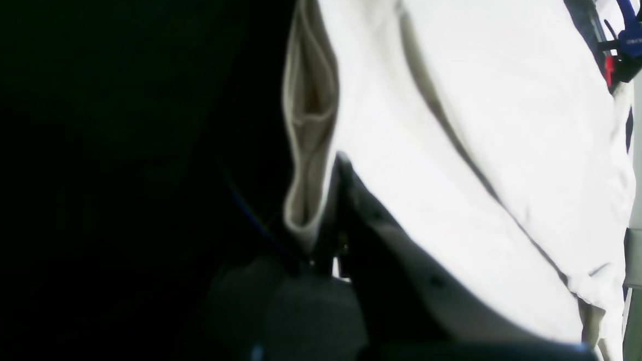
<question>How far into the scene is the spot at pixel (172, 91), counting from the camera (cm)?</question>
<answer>10 centimetres.</answer>
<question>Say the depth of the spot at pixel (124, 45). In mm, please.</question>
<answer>97 millimetres.</answer>
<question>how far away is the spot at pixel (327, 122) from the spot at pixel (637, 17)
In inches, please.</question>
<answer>23 inches.</answer>
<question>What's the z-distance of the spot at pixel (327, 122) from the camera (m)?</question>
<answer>0.12 metres.</answer>
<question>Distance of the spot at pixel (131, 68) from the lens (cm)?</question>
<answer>10 centimetres.</answer>
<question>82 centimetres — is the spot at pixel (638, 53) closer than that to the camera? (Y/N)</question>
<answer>Y.</answer>
